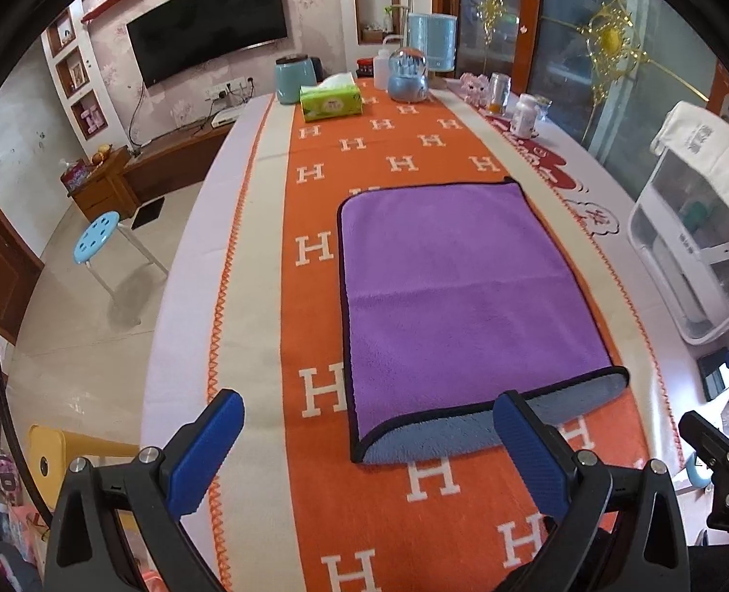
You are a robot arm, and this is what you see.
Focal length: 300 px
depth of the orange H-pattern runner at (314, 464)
8.7in

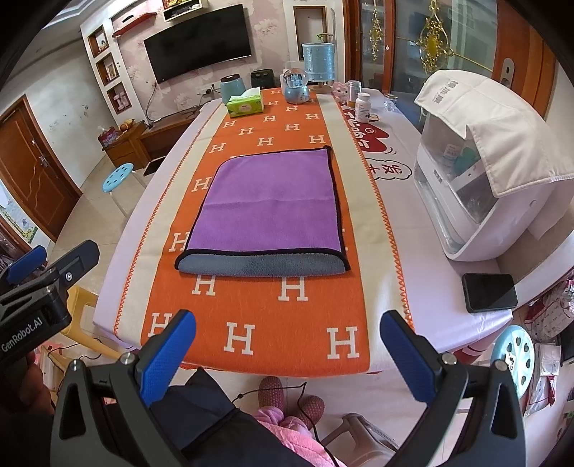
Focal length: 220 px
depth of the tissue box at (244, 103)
26.7in

